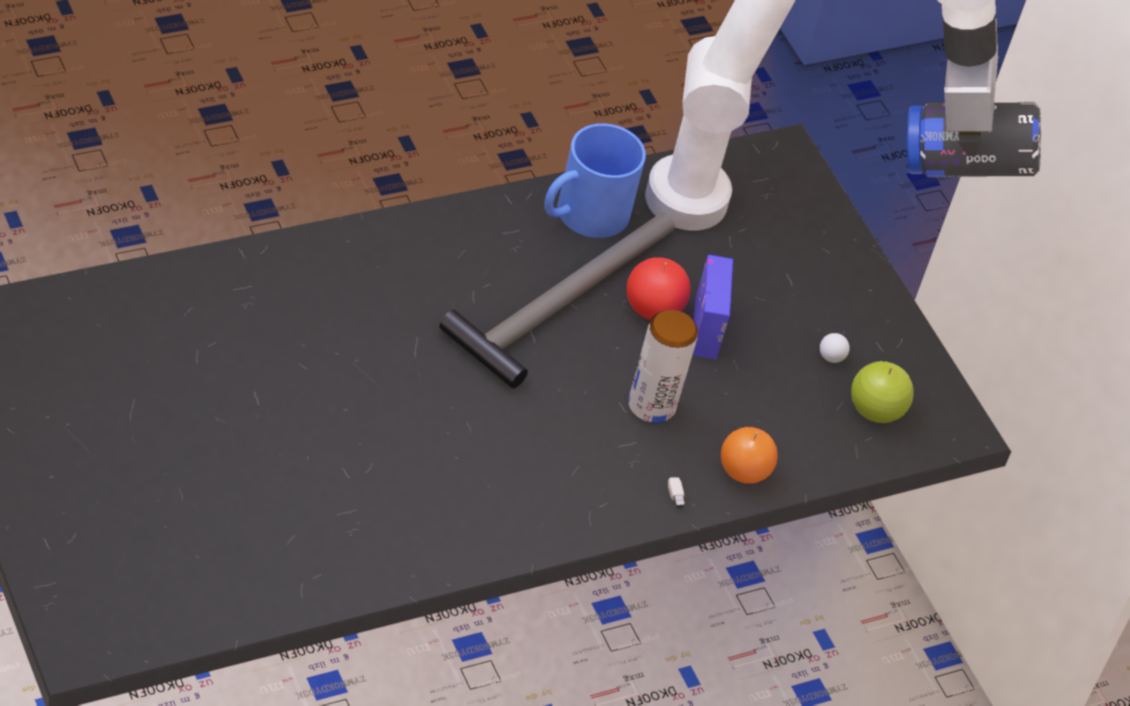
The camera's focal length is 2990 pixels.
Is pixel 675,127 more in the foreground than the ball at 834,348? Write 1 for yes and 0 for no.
0
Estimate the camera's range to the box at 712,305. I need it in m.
3.27
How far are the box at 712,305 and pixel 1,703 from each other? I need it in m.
1.14
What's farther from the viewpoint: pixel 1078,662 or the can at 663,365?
pixel 1078,662
